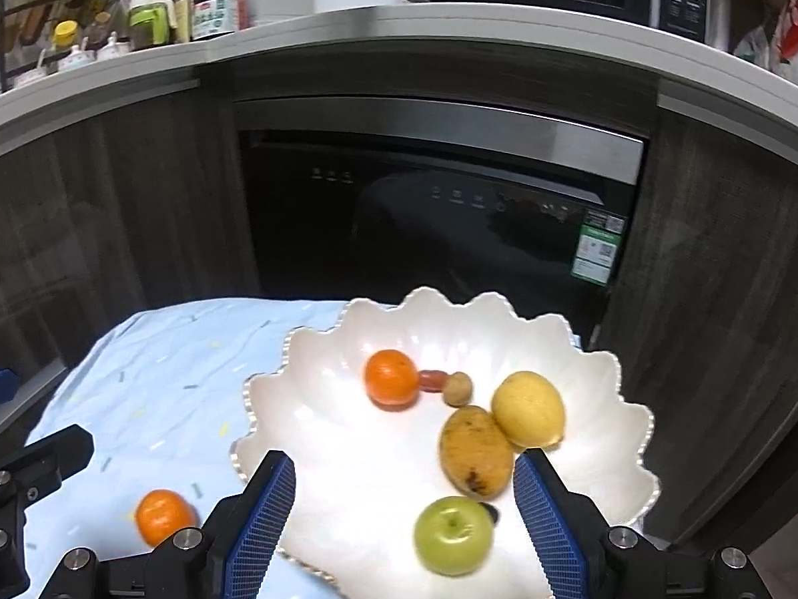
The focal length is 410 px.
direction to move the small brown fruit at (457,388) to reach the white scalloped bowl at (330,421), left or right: left
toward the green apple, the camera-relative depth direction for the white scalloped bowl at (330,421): closer
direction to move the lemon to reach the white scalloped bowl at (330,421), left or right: left
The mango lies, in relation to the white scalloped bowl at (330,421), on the right side of it in the image.
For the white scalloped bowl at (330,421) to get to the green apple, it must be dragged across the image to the right.
